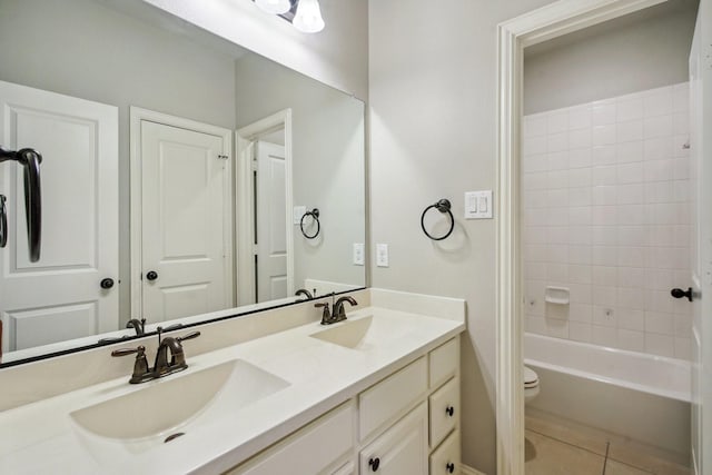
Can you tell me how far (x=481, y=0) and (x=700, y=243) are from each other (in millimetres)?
1285

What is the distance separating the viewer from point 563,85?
2535 mm

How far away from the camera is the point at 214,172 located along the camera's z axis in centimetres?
118

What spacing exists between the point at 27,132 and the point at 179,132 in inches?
14.9

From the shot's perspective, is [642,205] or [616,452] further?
[642,205]

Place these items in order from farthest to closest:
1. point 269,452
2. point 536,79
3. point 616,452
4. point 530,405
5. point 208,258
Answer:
1. point 536,79
2. point 530,405
3. point 616,452
4. point 208,258
5. point 269,452

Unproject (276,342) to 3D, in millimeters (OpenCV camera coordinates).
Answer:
(-304, 400, 1229)

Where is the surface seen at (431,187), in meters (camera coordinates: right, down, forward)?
(0.37, -0.24, 1.56)

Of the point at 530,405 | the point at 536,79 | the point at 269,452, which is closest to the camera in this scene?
the point at 269,452

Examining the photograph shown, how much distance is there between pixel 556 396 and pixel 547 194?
1.52 meters

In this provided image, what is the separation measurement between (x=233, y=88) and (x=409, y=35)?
0.97 m

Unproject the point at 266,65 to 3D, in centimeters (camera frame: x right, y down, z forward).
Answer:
(-37, -71, 133)

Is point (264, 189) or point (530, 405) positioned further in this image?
point (530, 405)

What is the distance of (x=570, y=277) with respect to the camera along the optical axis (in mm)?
2535

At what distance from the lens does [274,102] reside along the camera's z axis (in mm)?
1399

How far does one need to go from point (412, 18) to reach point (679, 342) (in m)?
2.61

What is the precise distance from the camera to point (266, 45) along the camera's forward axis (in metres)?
1.32

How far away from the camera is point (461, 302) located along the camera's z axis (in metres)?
1.47

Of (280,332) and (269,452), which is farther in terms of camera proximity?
(280,332)

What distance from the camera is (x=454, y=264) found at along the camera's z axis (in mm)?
1500

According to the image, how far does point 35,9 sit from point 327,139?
110 cm

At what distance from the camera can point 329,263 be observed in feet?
5.51

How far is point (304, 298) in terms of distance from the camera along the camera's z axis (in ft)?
4.92
